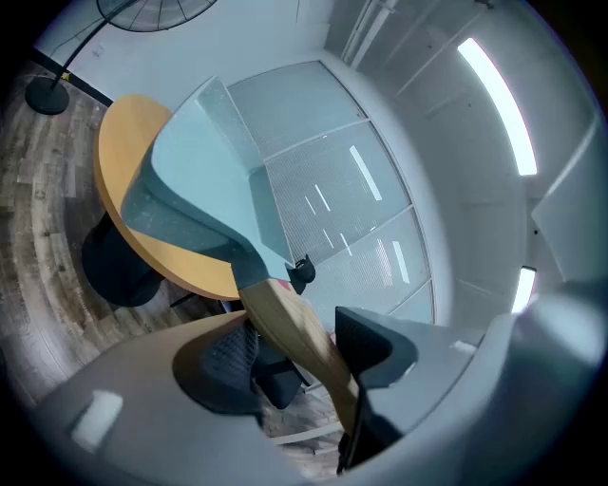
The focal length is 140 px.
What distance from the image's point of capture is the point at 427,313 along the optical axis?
5.331ft

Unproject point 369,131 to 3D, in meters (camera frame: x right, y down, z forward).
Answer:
(0.702, -1.193, 1.238)

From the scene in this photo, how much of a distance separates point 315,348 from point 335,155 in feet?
4.894

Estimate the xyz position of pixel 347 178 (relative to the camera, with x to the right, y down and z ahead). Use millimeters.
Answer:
(412, -600, 1264)

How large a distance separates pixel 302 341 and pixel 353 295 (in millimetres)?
1529

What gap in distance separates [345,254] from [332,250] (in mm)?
135

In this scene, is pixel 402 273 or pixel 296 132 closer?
pixel 296 132

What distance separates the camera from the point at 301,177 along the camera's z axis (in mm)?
1217

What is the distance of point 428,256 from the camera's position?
1.466 m

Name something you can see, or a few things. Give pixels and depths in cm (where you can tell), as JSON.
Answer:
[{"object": "pan", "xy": [204, 180]}, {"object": "handle", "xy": [295, 327], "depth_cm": 6.9}]

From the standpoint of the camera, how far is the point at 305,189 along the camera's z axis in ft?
4.041

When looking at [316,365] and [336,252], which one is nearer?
[316,365]

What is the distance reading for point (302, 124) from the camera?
114.7 cm

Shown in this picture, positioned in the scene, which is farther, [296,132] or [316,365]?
[296,132]

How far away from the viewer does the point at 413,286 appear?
1.513m

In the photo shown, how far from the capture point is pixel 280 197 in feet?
3.988

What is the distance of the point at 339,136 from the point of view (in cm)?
120.8

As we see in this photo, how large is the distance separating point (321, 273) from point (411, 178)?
1503mm
